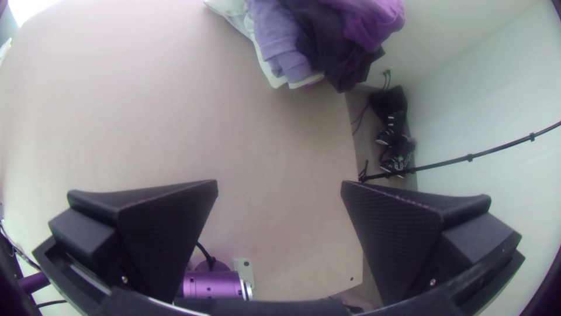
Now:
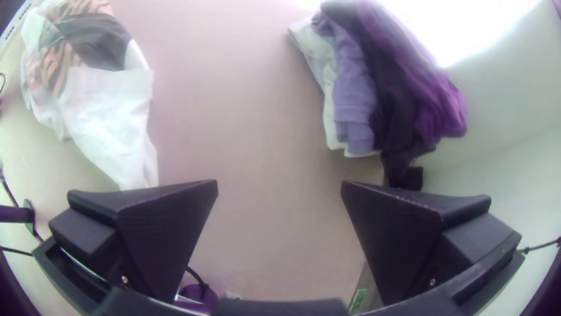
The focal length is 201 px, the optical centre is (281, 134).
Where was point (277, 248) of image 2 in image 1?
[261, 198]
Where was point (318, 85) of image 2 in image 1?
[246, 37]
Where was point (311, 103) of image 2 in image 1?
[246, 56]
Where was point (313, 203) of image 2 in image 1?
[279, 144]
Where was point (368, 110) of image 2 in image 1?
[292, 38]
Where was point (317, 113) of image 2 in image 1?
[253, 62]
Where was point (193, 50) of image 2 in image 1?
[128, 57]
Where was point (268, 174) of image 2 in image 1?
[225, 132]
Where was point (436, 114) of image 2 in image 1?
[362, 17]
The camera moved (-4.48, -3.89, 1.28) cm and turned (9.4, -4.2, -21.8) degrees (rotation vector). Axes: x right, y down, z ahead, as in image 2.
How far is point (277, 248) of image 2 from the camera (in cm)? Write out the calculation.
In image 1: (261, 198)
Lens distortion: too large to triangulate
Depth ≈ 25.2 cm
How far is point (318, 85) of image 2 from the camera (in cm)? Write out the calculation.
In image 1: (246, 37)
Lens distortion: too large to triangulate
Depth ≈ 36.1 cm
